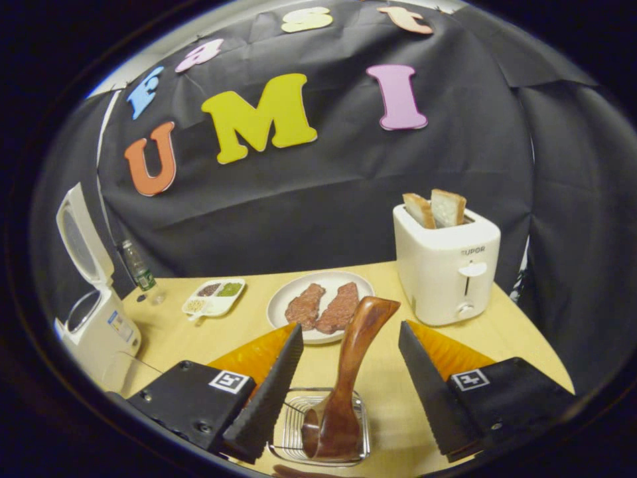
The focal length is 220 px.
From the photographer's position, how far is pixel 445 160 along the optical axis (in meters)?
0.550

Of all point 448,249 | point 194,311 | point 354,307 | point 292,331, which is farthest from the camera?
point 194,311

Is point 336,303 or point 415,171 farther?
point 415,171

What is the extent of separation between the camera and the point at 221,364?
0.084m

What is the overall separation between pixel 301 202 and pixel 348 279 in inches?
13.53

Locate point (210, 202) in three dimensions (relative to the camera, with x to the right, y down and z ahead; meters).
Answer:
(-0.387, -0.145, 0.684)

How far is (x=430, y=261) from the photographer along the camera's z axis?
230 millimetres

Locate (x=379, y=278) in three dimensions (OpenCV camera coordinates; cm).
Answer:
(13.1, 9.8, 44.6)

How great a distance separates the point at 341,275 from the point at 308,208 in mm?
308

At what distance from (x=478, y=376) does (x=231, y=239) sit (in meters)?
0.786

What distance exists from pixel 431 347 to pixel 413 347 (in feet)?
0.040

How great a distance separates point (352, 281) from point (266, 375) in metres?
0.373

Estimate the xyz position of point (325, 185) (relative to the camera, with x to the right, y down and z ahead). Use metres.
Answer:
(0.019, -0.188, 0.646)

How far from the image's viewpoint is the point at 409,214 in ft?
1.092

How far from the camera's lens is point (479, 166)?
52.2 cm

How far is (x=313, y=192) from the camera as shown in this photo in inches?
25.88

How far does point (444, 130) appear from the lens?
51.1cm

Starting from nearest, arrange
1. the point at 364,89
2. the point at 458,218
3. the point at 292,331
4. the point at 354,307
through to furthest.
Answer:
the point at 292,331, the point at 458,218, the point at 354,307, the point at 364,89

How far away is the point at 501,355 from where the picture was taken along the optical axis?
163 mm

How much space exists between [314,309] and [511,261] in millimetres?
818

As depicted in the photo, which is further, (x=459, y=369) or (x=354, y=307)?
(x=354, y=307)

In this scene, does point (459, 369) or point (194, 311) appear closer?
point (459, 369)

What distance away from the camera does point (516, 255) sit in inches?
22.95
